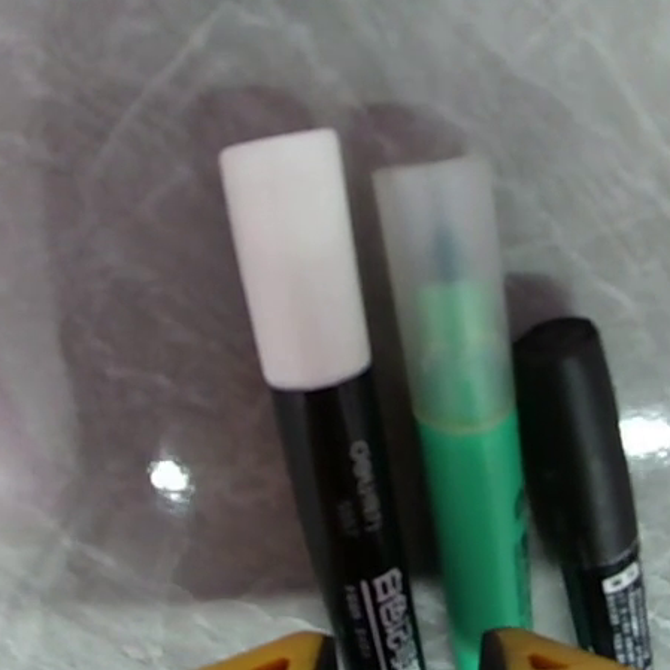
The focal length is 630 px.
A vertical line starts at the photo's centre and slides sideways. To cross the matt black cap at (569,423) before reaching a side edge, which way should it slide, right or left?
Right
If you listed the objects in the order a Hebrew reader scans a line, which comes last, the matt black cap at (569,423) or the pale white cap at (294,255)?
The pale white cap
